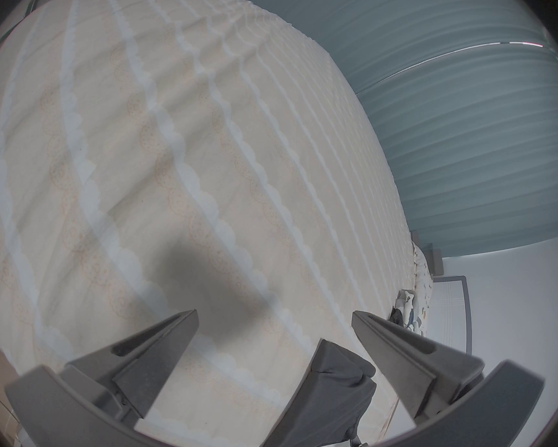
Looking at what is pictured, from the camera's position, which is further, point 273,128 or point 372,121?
point 372,121

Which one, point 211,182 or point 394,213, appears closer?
point 211,182

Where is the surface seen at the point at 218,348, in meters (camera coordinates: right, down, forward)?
(-0.051, 0.106, 0.115)

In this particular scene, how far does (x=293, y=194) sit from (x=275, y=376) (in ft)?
0.728

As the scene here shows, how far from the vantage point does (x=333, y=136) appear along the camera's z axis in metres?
0.361

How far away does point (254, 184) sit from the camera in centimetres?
17.8

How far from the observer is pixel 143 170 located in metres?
0.103

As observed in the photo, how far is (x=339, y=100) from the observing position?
1.671 feet

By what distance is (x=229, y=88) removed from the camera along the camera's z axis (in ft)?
0.571

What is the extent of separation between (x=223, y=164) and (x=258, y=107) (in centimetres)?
11.8

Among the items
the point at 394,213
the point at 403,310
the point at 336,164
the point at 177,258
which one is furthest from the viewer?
the point at 394,213

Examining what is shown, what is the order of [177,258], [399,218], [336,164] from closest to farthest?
[177,258] < [336,164] < [399,218]

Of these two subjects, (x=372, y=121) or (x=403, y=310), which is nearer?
(x=403, y=310)

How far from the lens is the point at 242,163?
17.1cm

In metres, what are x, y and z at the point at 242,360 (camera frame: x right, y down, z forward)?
(-0.033, 0.129, 0.126)

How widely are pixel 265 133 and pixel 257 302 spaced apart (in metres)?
0.202

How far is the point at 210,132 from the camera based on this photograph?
14.9 cm

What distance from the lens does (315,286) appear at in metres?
0.217

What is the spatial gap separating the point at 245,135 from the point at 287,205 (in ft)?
0.317

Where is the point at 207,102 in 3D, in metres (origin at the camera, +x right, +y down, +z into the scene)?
(-0.076, -0.130, 0.149)

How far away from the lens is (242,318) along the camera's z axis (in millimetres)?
138

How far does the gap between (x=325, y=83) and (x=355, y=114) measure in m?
0.254

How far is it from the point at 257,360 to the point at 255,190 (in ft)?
0.584
